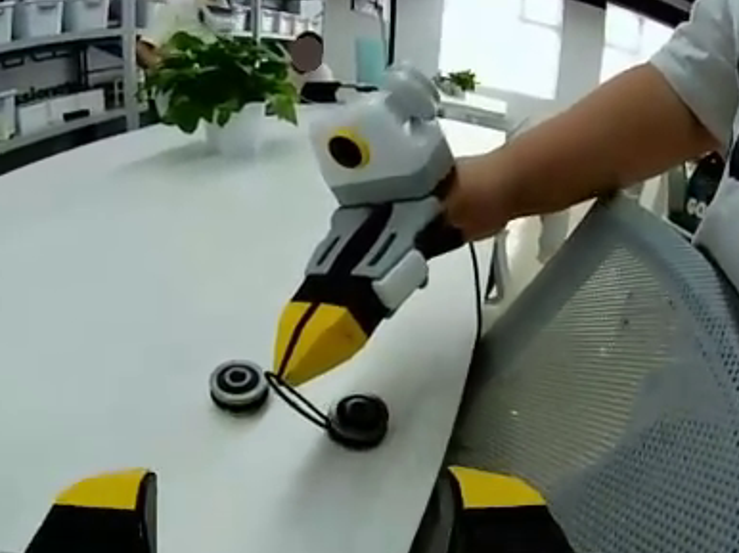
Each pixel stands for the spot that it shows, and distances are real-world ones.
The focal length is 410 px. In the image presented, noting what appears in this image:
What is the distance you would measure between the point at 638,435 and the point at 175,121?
0.951 m

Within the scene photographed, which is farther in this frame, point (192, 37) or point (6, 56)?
point (6, 56)

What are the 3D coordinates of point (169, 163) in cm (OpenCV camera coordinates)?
(-43.6, -25.6, 79.6)

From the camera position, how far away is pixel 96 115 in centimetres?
192.4

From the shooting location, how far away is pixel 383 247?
22.2 centimetres

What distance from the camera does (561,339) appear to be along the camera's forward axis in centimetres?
29.3

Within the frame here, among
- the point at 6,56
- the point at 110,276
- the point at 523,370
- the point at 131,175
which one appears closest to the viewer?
the point at 523,370

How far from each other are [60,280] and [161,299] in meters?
0.151

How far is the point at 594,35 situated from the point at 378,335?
574.6cm

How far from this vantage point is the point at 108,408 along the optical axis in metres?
0.243

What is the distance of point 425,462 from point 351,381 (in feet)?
0.295

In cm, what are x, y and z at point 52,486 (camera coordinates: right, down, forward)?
(-19.9, 13.7, 17.5)

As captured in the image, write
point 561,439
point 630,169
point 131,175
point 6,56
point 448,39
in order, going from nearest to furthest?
point 561,439, point 630,169, point 131,175, point 6,56, point 448,39

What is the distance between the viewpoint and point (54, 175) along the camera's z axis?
72.7cm

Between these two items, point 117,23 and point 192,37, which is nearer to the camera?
point 192,37

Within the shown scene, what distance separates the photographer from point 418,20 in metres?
4.763

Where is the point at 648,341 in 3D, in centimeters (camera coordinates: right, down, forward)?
(17.0, 3.7, 20.1)

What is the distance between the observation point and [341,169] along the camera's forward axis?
0.790 feet

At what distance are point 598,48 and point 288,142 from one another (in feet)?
17.075

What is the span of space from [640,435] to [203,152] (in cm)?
99.6

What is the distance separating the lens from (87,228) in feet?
1.611

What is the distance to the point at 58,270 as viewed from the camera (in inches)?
15.28

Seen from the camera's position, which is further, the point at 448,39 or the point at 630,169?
the point at 448,39
